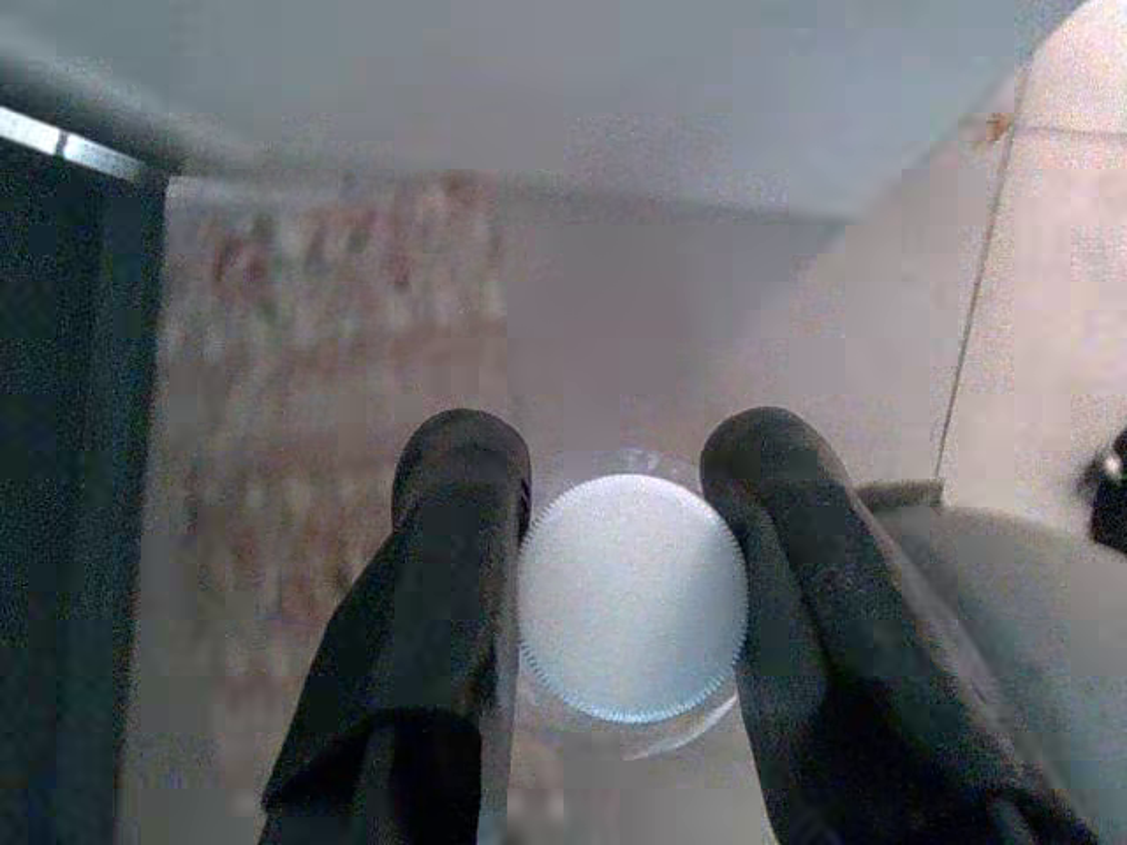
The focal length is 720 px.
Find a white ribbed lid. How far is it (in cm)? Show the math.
Pixel: (631, 567)
Endpoints: (633, 476), (633, 722)
Size in the image = 722 − 476 = 246 px
Real size ≈ 2.8 cm
Distance from the camera = focal length × real size / size in the image = 720 × 2.8 / 246 = 8.2 cm
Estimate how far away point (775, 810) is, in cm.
7.6
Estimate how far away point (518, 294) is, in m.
0.657
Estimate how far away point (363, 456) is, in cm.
70.2
